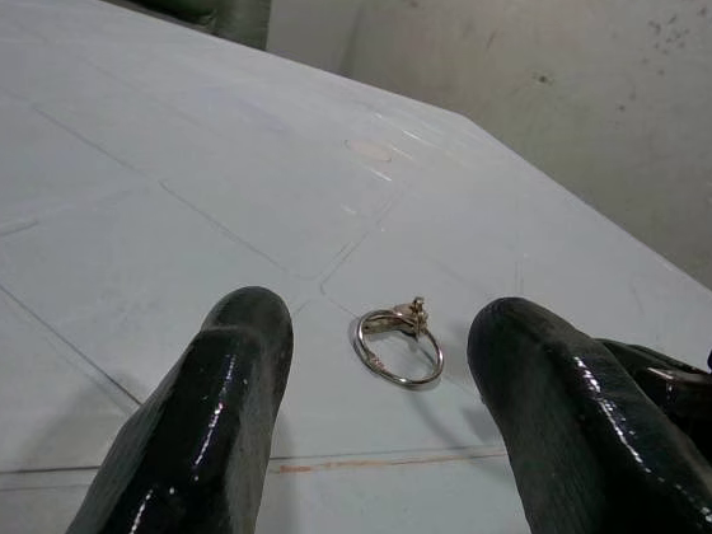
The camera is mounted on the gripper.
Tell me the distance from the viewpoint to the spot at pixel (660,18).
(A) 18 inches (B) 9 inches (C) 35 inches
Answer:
C
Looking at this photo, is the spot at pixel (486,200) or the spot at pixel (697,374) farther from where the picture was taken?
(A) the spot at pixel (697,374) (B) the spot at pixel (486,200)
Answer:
B
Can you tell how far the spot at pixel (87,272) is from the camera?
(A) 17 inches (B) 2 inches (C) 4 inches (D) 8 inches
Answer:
D
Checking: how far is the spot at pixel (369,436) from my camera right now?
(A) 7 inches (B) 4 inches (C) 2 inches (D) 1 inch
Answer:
A
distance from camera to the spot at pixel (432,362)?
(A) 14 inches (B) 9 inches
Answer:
B
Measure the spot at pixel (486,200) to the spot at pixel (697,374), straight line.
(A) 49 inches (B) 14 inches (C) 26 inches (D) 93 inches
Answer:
B
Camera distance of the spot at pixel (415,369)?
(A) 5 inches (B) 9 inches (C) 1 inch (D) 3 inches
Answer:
B
